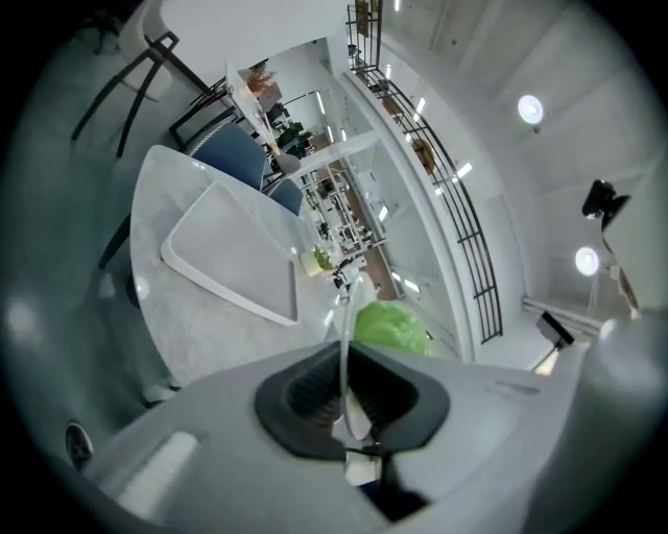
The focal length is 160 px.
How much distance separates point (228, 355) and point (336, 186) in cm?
318.2

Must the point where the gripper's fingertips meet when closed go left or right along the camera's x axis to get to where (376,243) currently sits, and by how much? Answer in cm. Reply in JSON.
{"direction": "right", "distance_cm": 67.5}

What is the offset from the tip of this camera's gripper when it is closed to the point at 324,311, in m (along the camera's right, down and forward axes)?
(-0.093, 0.188, 0.687)

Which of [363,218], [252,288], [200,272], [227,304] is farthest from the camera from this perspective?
[363,218]

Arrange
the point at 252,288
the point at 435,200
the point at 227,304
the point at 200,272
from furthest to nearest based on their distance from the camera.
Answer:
the point at 435,200, the point at 252,288, the point at 227,304, the point at 200,272

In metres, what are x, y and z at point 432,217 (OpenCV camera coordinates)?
(1.754, -0.911, 2.683)

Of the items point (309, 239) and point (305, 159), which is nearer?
point (309, 239)

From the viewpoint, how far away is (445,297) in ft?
10.05

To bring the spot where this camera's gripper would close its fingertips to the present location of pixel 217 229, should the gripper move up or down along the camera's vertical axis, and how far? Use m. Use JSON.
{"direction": "up", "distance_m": 0.133}

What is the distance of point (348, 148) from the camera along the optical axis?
273.9cm

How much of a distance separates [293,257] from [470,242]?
366.5cm

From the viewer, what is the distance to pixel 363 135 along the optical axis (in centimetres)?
267.6

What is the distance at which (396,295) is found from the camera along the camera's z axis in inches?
218.06

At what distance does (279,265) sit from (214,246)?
10.12 inches

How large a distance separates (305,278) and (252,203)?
1.321 ft

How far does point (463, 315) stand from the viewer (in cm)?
279.3

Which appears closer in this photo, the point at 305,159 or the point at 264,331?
the point at 264,331

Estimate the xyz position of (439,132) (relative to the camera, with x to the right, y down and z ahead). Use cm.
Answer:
(253.8, -338.6, 289.8)

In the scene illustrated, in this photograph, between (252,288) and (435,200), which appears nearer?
(252,288)

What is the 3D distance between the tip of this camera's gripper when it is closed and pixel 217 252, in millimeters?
320

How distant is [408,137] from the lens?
111.59 inches

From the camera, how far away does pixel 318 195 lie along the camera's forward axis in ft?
10.08

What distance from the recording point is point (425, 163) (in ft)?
9.51

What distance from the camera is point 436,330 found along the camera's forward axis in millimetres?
4220

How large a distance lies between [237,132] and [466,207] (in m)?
3.92

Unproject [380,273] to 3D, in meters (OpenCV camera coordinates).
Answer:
(1.438, 0.311, 5.544)

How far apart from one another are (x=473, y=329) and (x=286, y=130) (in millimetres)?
6332
